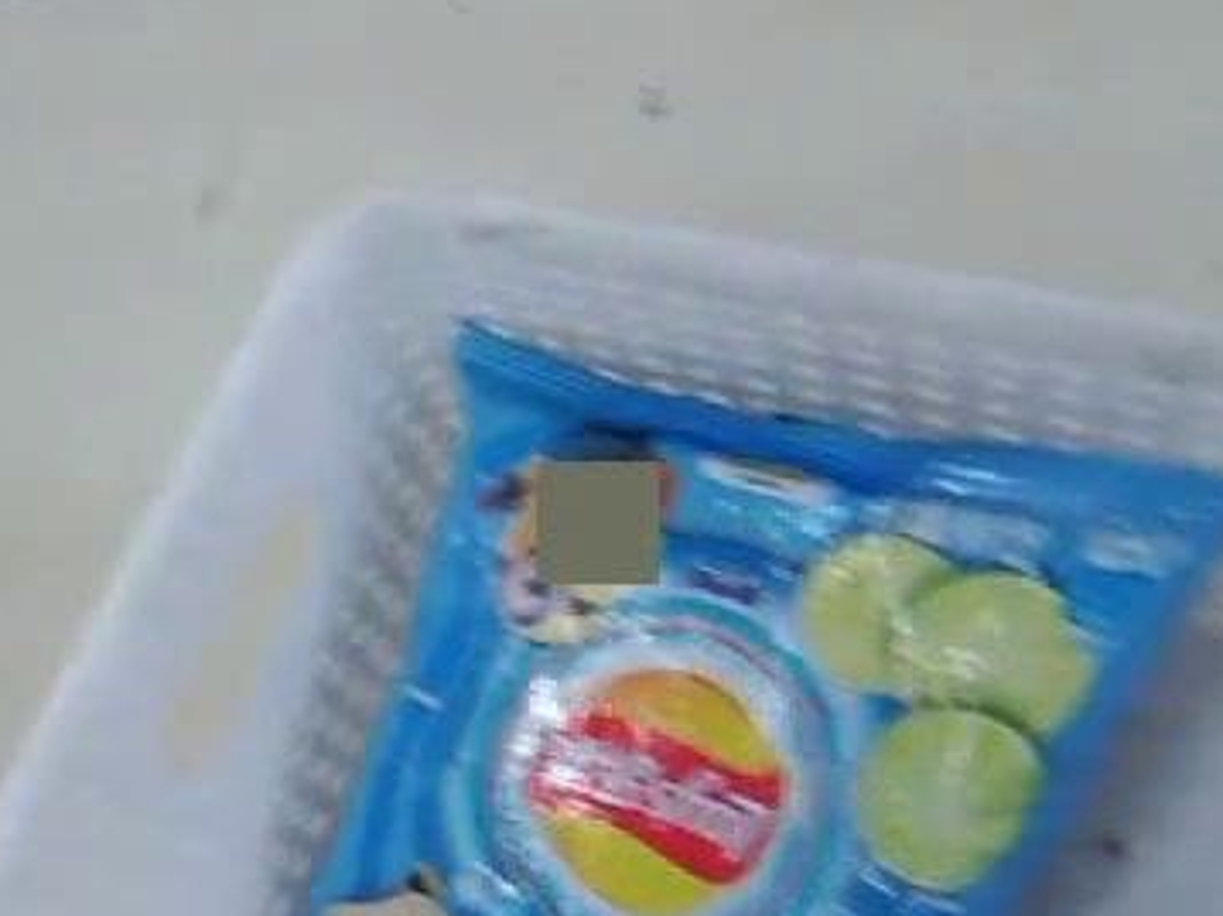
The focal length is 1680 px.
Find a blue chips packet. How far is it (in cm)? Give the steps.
Position in the image: (674, 818)
Opposite edges: (407, 667), (1045, 858)
Apparent size = √((1045 − 407)² + (858 − 667)²) = 666 px
True size ≈ 11.0 cm
Depth = focal length × true size ÷ apparent size = 1680 × 11.0 ÷ 666 = 27.7 cm
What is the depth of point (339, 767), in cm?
33.5
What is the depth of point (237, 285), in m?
0.388
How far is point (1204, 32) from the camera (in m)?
0.319
